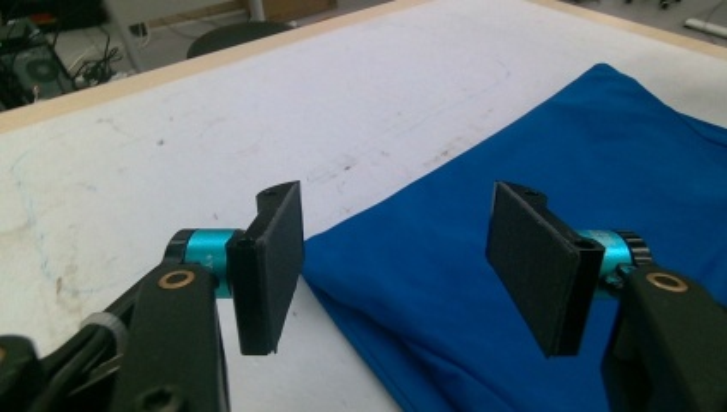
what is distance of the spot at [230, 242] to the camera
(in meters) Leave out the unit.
0.079
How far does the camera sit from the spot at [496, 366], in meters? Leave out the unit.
0.169
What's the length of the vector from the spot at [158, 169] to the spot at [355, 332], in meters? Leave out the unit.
0.191
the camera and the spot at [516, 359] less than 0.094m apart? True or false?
False
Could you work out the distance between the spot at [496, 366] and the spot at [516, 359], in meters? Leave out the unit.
0.011
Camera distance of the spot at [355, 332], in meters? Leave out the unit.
0.181
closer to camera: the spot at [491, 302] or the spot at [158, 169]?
spot at [491, 302]
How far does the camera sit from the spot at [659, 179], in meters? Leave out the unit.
0.262
